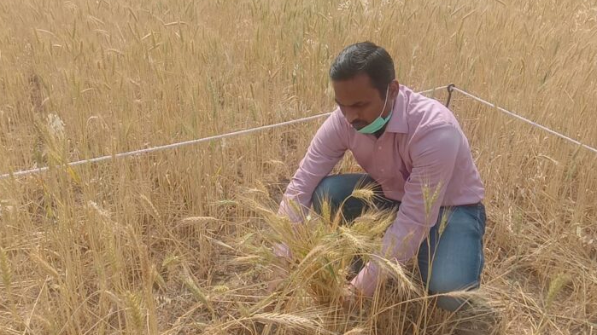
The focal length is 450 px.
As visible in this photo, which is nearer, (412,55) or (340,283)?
(340,283)

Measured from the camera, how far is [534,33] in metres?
2.95

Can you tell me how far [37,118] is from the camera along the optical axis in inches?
64.1

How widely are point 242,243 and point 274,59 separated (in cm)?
169

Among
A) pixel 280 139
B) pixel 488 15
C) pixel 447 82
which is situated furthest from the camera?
pixel 488 15

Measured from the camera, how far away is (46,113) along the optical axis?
2292mm

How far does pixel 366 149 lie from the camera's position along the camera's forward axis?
1.60 metres

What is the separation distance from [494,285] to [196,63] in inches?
68.6

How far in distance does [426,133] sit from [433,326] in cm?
61

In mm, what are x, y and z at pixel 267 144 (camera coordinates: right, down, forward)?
(-143, -107, 2102)

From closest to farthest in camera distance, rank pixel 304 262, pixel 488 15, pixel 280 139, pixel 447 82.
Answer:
pixel 304 262 < pixel 280 139 < pixel 447 82 < pixel 488 15

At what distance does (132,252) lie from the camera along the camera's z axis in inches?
58.0

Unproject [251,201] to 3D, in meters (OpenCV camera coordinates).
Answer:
(-0.14, 0.10, 1.35)

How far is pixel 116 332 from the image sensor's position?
1189mm

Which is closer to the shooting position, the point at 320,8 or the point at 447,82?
the point at 447,82

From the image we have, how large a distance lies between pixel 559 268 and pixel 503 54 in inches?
60.1

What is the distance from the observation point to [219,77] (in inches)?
94.9

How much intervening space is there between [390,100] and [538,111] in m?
1.15

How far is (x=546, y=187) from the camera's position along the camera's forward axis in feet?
6.29

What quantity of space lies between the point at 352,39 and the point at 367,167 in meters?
1.38

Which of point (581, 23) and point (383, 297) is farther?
point (581, 23)

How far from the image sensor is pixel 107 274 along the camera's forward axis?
155cm

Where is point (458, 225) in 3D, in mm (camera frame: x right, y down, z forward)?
(545, 199, 1560)
